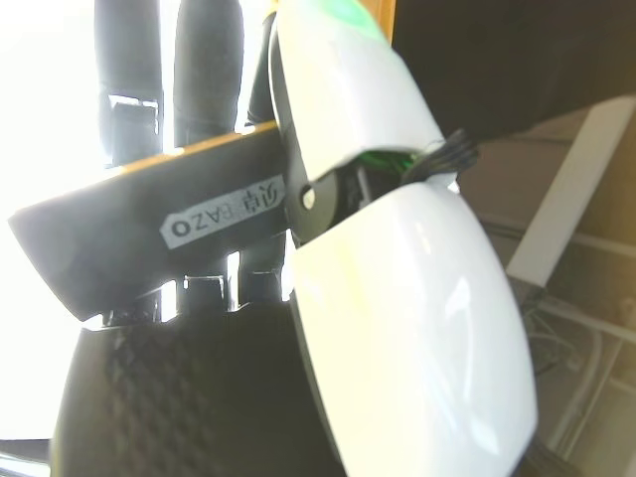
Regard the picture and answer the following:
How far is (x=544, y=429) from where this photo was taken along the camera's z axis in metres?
1.407
